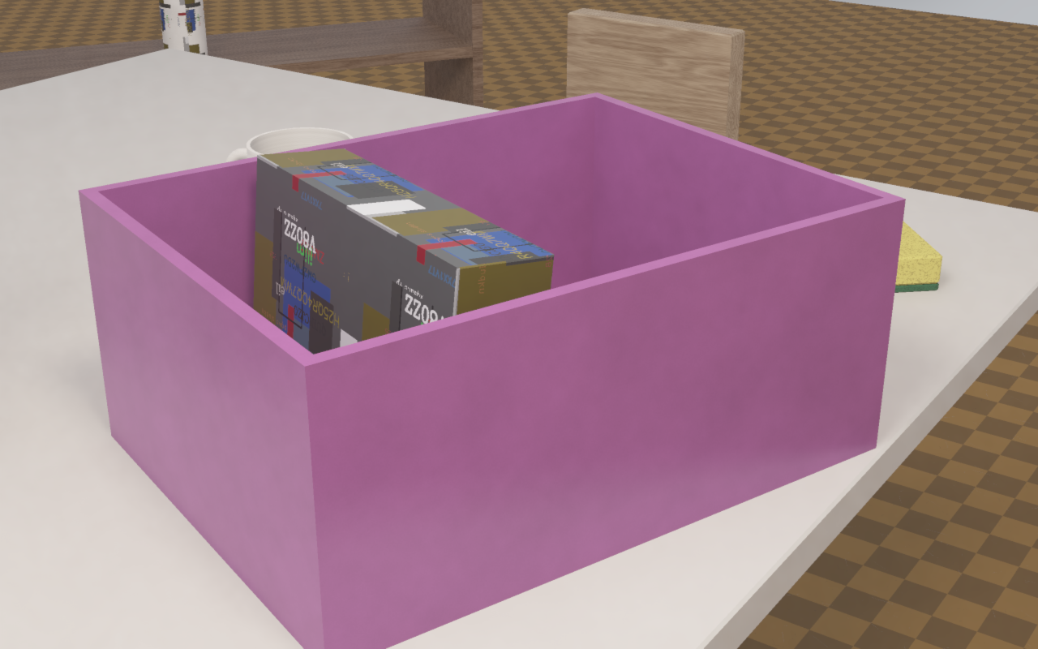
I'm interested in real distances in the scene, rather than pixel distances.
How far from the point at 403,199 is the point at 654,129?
25.6 cm

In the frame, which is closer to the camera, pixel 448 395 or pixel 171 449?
pixel 448 395

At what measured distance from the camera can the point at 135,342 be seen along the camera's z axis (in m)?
0.834

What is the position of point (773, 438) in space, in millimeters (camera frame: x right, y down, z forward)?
(153, 68, 845)

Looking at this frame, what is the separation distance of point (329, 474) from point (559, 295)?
14.6 cm

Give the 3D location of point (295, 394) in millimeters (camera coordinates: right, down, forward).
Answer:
(-103, 32, 648)

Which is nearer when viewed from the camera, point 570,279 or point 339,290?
point 339,290

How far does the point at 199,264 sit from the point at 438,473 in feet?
0.957

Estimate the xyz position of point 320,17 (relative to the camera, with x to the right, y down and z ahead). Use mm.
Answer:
(-742, -1148, 5258)

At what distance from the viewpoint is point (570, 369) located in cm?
72.8

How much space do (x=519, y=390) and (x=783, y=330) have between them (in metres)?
0.188

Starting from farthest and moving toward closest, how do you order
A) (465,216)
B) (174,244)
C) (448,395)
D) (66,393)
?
(66,393) → (174,244) → (465,216) → (448,395)

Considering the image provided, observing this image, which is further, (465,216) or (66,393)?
(66,393)

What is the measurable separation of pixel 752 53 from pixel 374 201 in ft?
13.469

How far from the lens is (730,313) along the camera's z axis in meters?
0.785

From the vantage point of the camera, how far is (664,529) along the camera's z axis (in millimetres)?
815

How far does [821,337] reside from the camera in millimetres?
839

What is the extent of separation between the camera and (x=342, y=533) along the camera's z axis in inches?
26.65

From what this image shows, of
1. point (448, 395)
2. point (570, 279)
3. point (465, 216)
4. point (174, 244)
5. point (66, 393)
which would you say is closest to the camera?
point (448, 395)

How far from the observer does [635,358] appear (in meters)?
0.753

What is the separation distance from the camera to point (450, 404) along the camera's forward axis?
2.260 feet

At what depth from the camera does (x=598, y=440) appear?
758mm

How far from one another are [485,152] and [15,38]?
438.4 cm
